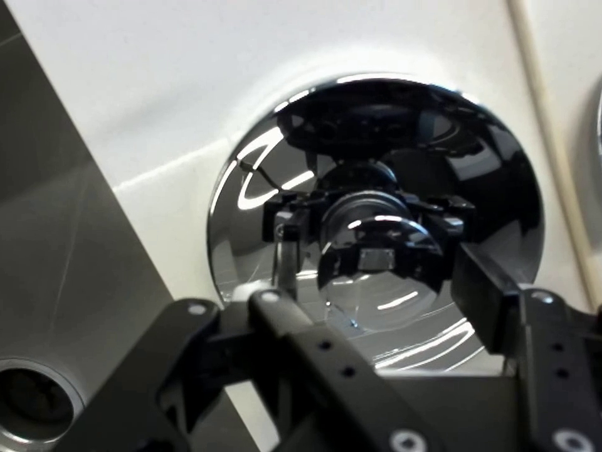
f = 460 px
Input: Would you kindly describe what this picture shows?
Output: A dark gripper is positioned over a shiny round object with a rounded knob-like centre, which rests on a white surface beside a grey area.
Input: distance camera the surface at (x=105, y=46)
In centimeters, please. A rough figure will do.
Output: 17 centimetres
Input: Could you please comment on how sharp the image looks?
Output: The image looks somewhat soft and slightly blurry.
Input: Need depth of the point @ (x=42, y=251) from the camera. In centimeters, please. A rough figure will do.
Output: 37 centimetres
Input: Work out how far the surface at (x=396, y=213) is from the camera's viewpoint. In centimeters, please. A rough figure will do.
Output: 16 centimetres
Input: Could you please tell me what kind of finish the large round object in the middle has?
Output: Shiny and mirror-like
